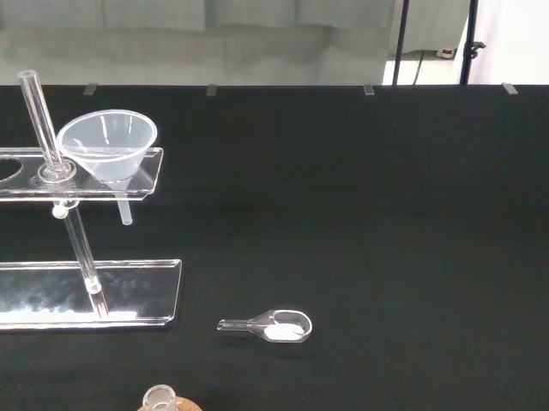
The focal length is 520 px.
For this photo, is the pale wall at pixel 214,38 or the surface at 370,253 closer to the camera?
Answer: The surface at 370,253 is nearer.
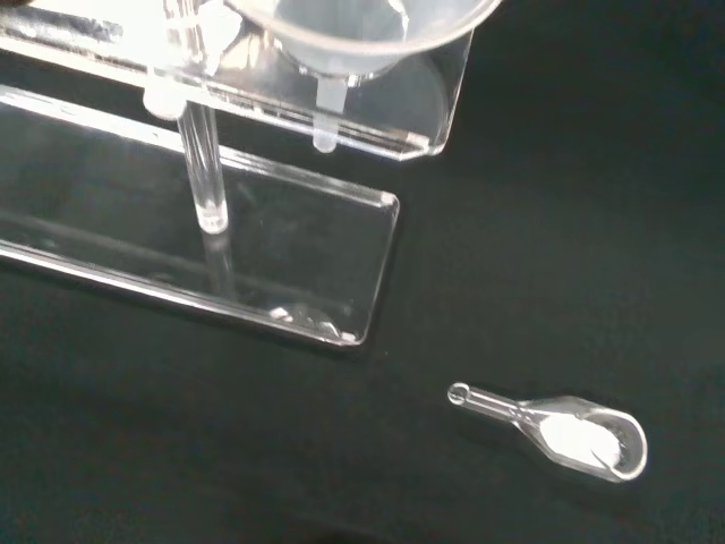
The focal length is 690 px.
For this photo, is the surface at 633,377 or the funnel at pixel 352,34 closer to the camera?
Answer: The funnel at pixel 352,34 is nearer.
